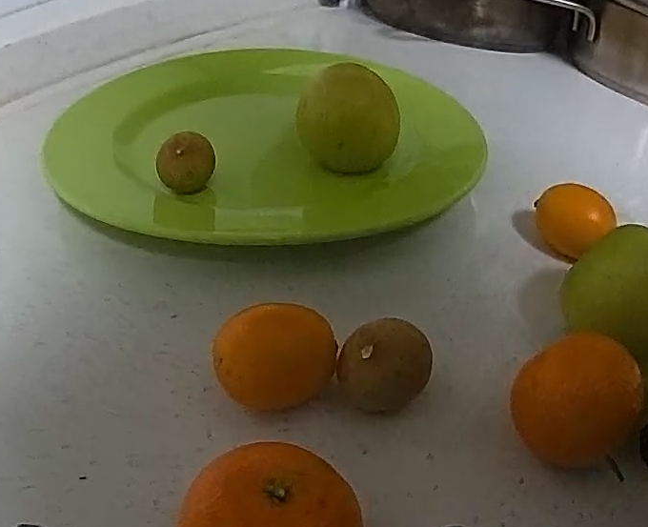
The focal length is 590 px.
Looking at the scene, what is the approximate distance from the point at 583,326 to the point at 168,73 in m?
0.281

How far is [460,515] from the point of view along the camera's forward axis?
0.487ft

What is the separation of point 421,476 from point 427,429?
0.057 feet

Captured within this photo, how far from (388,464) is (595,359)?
0.067 metres

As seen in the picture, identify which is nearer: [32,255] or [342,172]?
[32,255]

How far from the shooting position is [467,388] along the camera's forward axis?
18.5cm

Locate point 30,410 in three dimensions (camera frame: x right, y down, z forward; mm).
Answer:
(-93, 45, 166)

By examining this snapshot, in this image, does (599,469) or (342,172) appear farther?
(342,172)

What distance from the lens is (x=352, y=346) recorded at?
16.8 centimetres

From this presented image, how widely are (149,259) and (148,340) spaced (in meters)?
0.046

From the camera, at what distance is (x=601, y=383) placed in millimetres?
146

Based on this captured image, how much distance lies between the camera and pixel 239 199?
0.837 feet

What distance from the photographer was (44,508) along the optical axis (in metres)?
0.139

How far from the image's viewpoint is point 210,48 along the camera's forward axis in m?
0.448

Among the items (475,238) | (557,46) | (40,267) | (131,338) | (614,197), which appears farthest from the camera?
(557,46)

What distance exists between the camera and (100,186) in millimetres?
241

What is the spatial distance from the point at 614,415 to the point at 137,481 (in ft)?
0.443

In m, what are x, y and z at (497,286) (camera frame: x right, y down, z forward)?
(0.070, 0.007, 0.228)

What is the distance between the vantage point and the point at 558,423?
0.145 m

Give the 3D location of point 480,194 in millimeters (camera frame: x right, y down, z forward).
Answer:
(78, -36, 284)

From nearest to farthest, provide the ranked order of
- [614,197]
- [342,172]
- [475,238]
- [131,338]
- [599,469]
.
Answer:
1. [599,469]
2. [131,338]
3. [475,238]
4. [342,172]
5. [614,197]

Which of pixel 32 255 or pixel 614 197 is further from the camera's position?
pixel 614 197

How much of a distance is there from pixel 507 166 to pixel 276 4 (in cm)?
32.8
